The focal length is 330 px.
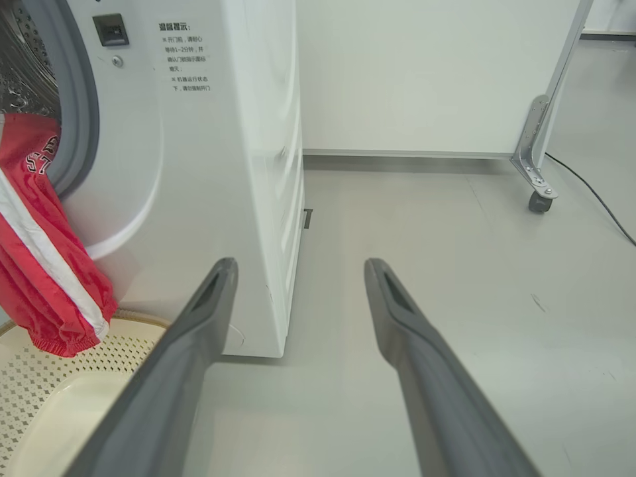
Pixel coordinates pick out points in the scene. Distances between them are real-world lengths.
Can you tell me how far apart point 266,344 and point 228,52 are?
378mm

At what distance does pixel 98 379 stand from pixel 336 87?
818 mm

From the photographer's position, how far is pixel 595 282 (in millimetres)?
666

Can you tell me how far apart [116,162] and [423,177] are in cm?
87.2

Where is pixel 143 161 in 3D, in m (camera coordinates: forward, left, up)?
(0.301, 0.167, 0.074)

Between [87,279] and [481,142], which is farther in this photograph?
[481,142]

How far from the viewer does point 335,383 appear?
0.498 m

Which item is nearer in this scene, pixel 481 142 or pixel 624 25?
pixel 481 142

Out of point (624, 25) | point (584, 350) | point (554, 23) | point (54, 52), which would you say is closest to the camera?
point (54, 52)

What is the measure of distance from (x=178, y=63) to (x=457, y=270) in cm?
63.3

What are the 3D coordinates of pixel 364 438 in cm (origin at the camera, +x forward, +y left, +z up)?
(43.3, -6.4, -27.7)

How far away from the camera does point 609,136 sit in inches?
48.03

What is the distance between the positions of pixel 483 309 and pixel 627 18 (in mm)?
3461

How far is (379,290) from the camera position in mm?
103

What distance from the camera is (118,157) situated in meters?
0.301

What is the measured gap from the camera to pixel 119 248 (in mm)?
349

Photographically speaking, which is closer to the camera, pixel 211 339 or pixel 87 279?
pixel 211 339

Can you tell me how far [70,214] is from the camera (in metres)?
0.345

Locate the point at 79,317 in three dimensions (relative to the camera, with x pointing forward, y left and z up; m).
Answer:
(0.323, 0.261, -0.086)

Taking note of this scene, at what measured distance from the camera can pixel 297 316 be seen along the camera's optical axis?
604mm

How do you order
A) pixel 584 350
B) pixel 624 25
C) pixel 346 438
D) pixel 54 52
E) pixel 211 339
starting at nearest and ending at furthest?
pixel 211 339, pixel 54 52, pixel 346 438, pixel 584 350, pixel 624 25

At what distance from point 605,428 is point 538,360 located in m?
0.117

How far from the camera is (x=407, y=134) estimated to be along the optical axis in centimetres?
91.5
